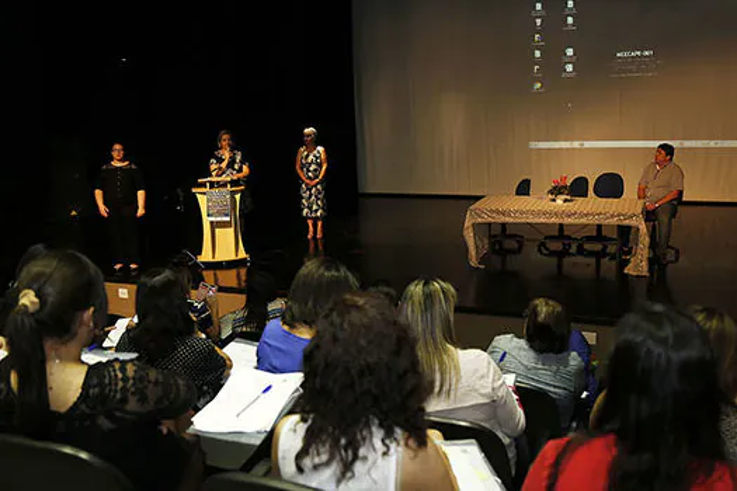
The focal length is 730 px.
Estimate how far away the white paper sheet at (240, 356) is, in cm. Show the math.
Edges: (222, 350), (256, 350)
True size across the view ≈ 13.6 cm
Size in pixels = 256 - 222 = 34 px
Distance from the camera = focal length · true size / size in pixels = 730 · 13.6 / 34 = 292.0 cm
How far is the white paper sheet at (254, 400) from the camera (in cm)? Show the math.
Edges: (192, 428), (302, 375)
True size across the view ≈ 36.5 cm
Size in pixels = √((302 - 192)² + (428 - 375)²) = 122 px
Distance from the camera = focal length · true size / size in pixels = 730 · 36.5 / 122 = 218.4 cm
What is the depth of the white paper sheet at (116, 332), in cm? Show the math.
Edges: (129, 317), (105, 347)
True size across the view ≈ 17.9 cm
Size in pixels = √((129 - 105)² + (347 - 317)²) = 38 px
Distance from the camera = focal length · true size / size in pixels = 730 · 17.9 / 38 = 343.9 cm
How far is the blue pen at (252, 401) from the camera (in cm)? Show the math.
Edges: (235, 415), (272, 384)
True size across the view ≈ 14.5 cm
Size in pixels = √((272 - 235)² + (415 - 384)²) = 48 px
Distance from the camera = focal length · true size / size in pixels = 730 · 14.5 / 48 = 220.5 cm
